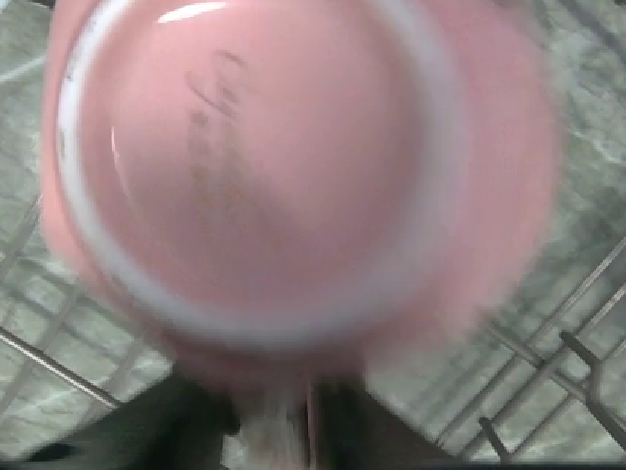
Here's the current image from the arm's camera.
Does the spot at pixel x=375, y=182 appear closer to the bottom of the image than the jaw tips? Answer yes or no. No
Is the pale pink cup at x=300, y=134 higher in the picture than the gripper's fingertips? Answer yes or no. Yes
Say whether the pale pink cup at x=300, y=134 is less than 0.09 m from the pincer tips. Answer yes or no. Yes
